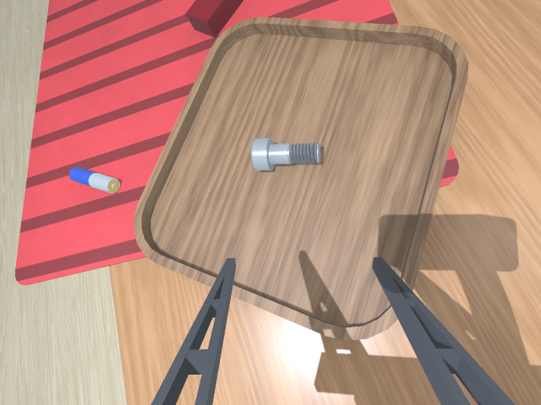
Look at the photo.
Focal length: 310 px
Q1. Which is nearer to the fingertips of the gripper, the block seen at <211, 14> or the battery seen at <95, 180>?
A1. battery

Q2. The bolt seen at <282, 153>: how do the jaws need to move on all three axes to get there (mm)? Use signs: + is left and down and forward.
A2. (4, -14, 121)

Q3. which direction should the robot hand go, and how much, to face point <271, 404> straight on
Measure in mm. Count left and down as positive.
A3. (13, 131)

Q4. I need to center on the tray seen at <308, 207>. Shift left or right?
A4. right

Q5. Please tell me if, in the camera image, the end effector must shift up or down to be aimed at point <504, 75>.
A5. up

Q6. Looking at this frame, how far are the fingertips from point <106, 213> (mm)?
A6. 231

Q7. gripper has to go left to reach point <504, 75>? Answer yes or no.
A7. no

